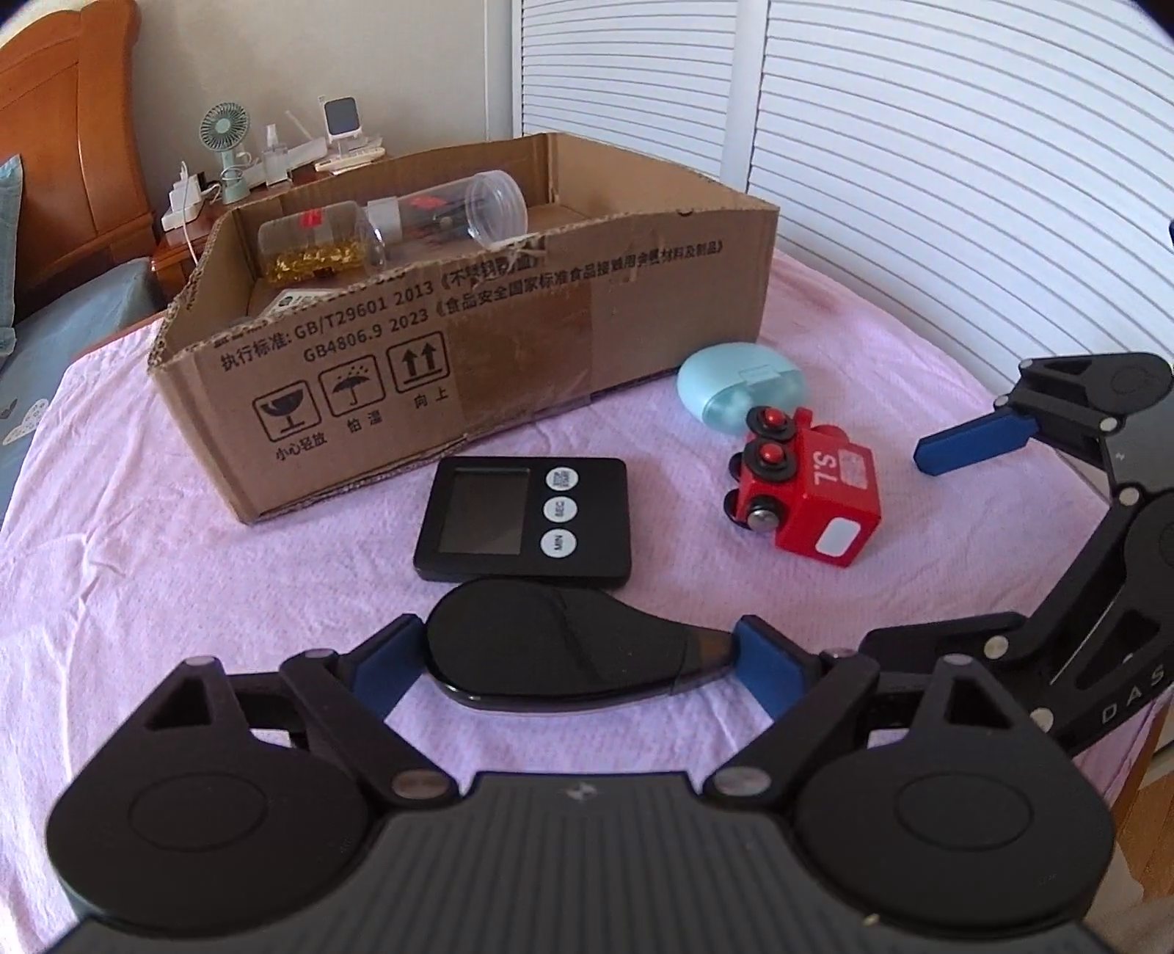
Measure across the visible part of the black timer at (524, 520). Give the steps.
Real size ≈ 6.8 cm
Endpoints: (424, 518), (629, 523)
Size in pixels = √((629 - 424)² + (523 - 518)²) = 205 px
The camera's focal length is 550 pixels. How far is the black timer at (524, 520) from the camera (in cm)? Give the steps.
Distance = focal length × real size / size in pixels = 550 × 6.8 / 205 = 18.2 cm
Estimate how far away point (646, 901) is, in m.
0.041
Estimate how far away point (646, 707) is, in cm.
14.1
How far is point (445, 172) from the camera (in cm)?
34.5
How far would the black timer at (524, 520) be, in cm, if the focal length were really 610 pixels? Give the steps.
Distance = focal length × real size / size in pixels = 610 × 6.8 / 205 = 20.2 cm
